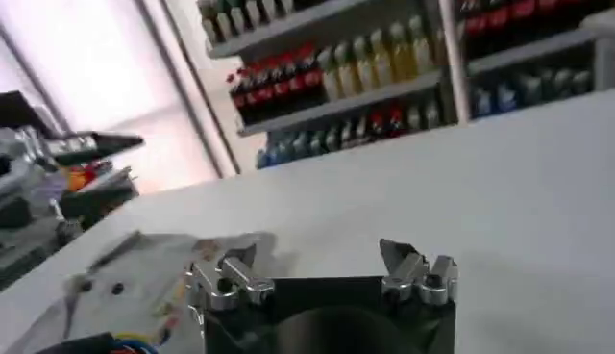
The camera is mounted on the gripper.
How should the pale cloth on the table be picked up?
Pinch a raised fold and lift gently.
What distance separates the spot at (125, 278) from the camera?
0.41 metres
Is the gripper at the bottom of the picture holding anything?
No, its jaws are open and nothing is between them.
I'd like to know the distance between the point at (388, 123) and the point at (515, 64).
0.54 metres
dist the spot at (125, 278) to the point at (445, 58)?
1.10 metres
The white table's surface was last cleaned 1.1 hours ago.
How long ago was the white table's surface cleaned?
It was cleaned 1.1 hours ago.
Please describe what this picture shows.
An open black and silver gripper is above a white table with a crumpled pale cloth on it, with shelves of bottles in the background and other machinery at the left.
